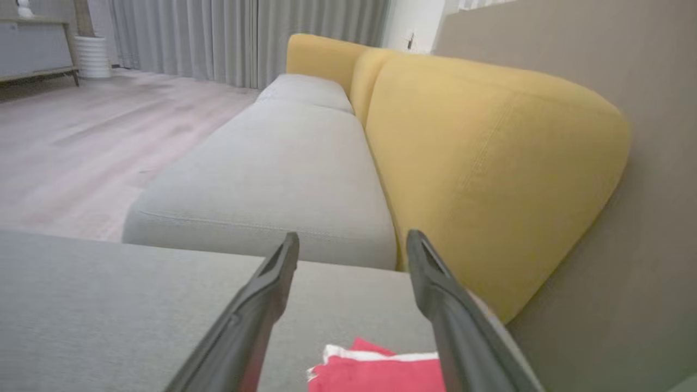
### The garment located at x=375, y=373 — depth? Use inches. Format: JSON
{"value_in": 9.0}

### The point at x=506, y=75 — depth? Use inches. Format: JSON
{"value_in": 17.6}

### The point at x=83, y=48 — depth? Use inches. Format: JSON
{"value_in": 85.9}

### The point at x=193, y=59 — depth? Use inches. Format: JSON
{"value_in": 119.2}

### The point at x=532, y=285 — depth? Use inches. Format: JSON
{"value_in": 22.3}

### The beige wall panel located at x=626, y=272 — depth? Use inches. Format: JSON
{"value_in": 17.4}

